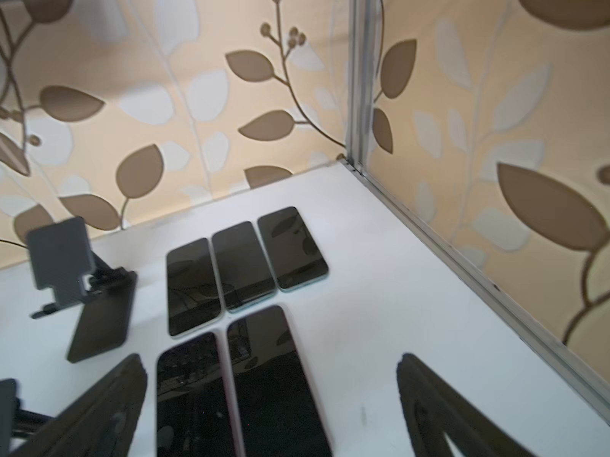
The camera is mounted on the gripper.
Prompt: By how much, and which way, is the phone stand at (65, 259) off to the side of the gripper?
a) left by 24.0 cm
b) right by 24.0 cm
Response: a

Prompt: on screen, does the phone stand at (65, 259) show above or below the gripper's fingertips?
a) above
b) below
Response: a

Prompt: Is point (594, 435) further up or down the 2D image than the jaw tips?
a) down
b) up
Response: a

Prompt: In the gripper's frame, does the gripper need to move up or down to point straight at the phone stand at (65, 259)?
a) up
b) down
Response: b

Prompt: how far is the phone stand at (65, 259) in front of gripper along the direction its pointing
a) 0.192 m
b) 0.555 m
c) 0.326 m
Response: a

